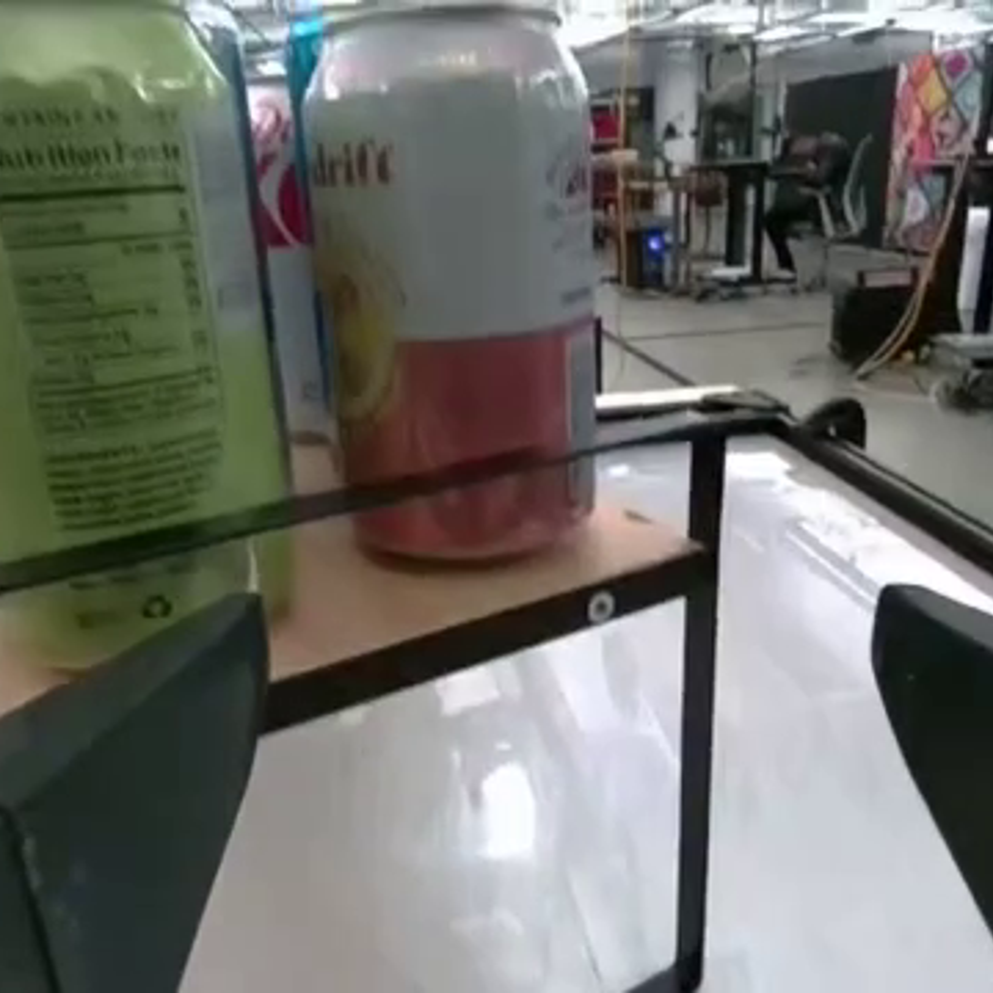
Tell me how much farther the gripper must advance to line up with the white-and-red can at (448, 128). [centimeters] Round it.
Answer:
10
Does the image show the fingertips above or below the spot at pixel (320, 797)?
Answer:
above
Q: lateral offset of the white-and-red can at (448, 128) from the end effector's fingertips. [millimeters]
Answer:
18 to the left
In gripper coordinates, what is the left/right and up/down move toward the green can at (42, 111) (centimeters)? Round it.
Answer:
8 to the left, 6 up
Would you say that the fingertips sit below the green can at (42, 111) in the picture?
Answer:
yes
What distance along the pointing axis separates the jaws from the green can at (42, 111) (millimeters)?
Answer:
55
